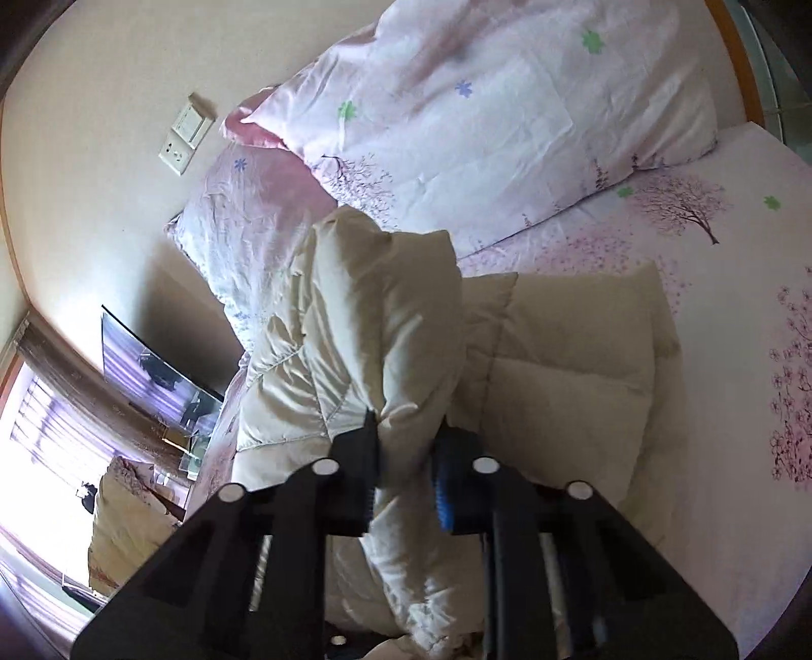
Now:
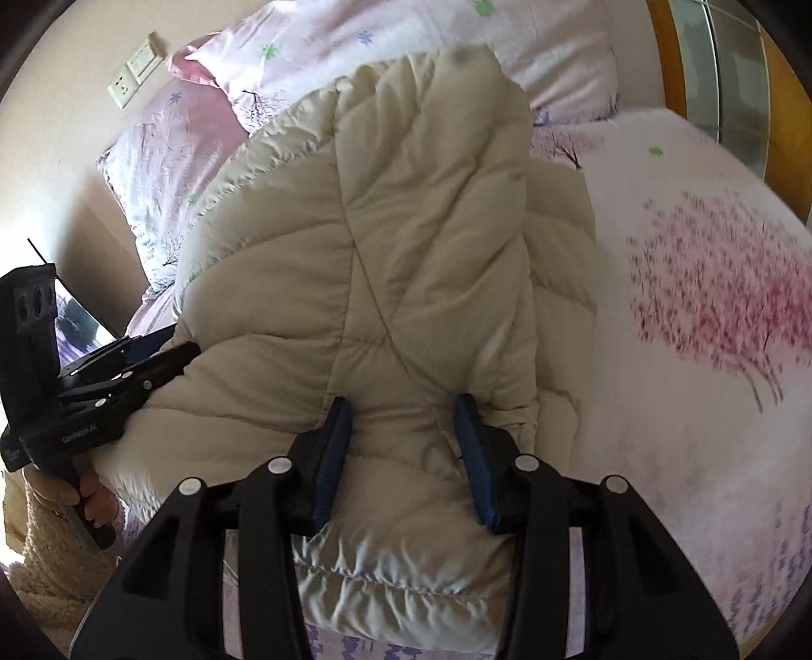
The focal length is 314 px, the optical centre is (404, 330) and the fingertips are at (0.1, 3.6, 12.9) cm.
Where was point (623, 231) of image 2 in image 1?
[767, 341]
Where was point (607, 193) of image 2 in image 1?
[747, 282]
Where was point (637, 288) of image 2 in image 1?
[776, 419]
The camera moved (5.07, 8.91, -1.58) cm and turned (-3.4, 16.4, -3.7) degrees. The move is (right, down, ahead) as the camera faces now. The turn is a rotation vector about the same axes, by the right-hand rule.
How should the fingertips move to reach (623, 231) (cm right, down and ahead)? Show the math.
In image 1: (767, 341)
Lens distortion: too large to triangulate
Depth by eye ≈ 18.6 cm
Right of the camera ≈ 16.6 cm
Down from the camera ≈ -7.5 cm
Offset = (right, down, depth) − fingertips = (16.6, -7.5, 18.6) − (0.1, 3.6, 12.9) = (16.5, -11.1, 5.7) cm
Is that point where the fingertips would close? no
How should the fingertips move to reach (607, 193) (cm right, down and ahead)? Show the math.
In image 1: (747, 282)
Lens distortion: too large to triangulate
Depth by eye ≈ 21.6 cm
Right of the camera ≈ 18.1 cm
Down from the camera ≈ -12.2 cm
Offset = (right, down, depth) − fingertips = (18.1, -12.2, 21.6) − (0.1, 3.6, 12.9) = (18.0, -15.8, 8.7) cm
Is that point where the fingertips would close? no
